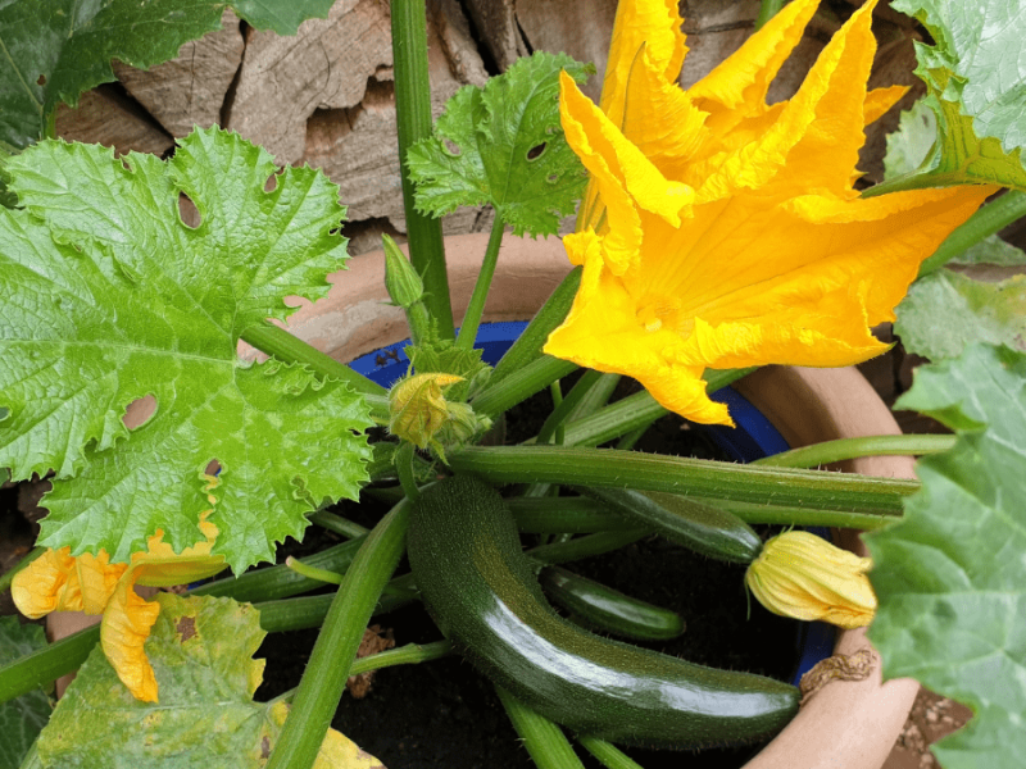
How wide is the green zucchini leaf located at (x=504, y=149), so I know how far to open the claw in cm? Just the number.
8
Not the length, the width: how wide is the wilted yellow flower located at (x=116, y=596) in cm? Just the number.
7
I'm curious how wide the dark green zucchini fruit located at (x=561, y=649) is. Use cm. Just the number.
4
